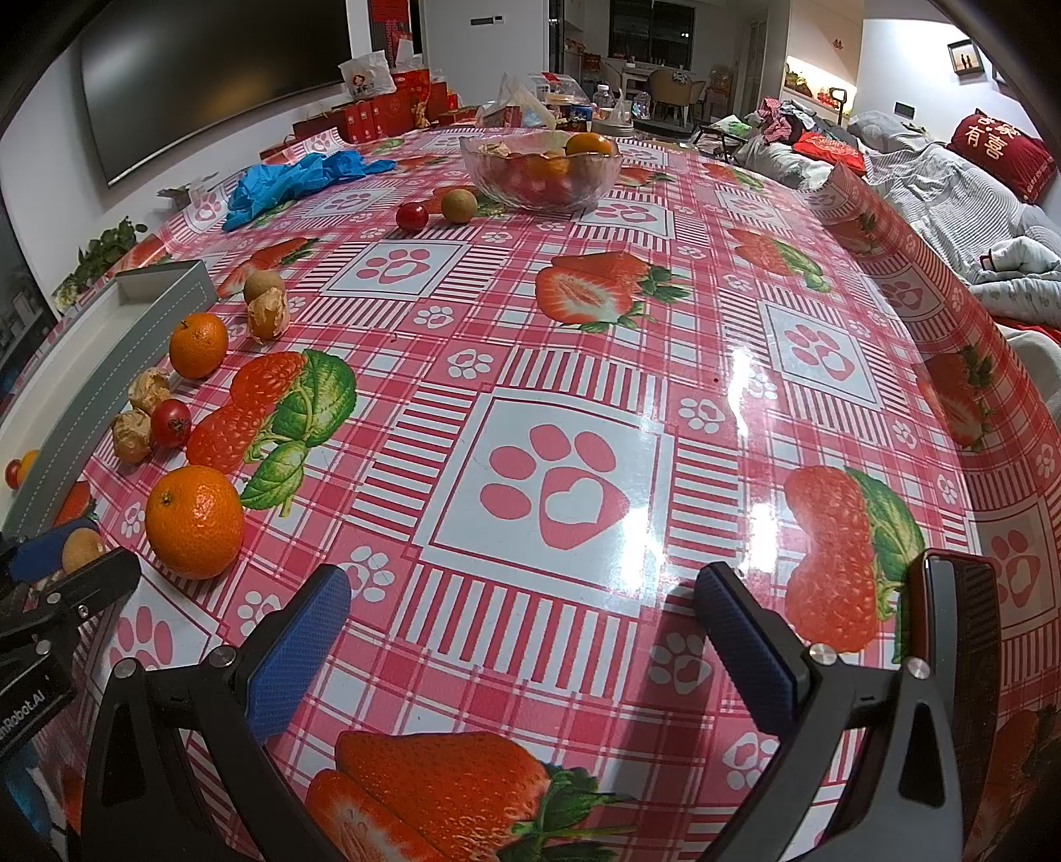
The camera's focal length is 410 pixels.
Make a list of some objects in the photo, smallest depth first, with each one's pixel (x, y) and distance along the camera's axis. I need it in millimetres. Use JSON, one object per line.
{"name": "husked physalis fruit", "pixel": [194, 523], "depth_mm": 95}
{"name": "husked physalis fruit", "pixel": [198, 345], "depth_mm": 156}
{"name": "husked physalis fruit", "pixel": [268, 314], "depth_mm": 170}
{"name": "husked physalis fruit", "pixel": [258, 282], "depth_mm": 186}
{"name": "red cherry tomato", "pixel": [412, 217], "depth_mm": 238}
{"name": "clear glass bowl", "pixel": [529, 179], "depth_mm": 240}
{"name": "husked physalis fruit", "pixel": [583, 142], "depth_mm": 249}
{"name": "blue plastic bag", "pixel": [262, 187], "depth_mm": 316}

